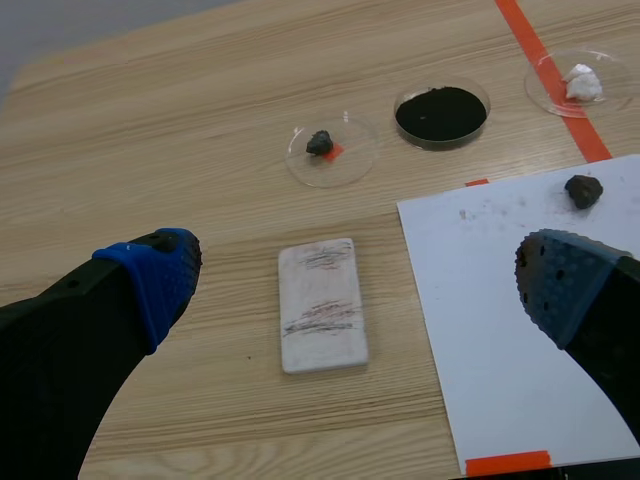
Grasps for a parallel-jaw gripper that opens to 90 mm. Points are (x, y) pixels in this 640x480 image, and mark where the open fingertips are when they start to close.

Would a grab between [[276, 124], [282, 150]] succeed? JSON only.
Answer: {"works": false, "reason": "misses"}

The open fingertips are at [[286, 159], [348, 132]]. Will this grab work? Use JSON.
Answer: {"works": true}

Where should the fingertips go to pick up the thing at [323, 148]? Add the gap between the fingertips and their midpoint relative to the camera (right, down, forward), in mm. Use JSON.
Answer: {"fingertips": [[290, 157], [346, 136]], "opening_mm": 60, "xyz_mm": [-5, -99, 389]}

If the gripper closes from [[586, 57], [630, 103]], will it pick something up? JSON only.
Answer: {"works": false, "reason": "misses"}

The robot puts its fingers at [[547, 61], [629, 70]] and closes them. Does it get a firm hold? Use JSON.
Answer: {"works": false, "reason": "misses"}

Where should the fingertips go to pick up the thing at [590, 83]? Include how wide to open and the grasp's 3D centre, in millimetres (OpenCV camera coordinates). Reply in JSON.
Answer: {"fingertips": [[552, 86], [612, 86]], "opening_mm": 49, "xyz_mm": [241, -150, 363]}

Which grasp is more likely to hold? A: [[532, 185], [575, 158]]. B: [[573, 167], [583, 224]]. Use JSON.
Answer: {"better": "B", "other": "misses"}

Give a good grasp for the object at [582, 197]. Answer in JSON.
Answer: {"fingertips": [[551, 181], [612, 206]]}

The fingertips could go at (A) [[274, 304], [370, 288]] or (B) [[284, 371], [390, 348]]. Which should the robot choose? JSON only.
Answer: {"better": "A", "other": "off_balance"}

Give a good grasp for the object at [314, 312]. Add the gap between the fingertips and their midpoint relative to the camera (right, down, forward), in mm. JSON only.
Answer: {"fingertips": [[270, 313], [376, 297]], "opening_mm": 85, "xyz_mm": [-1, 46, 308]}

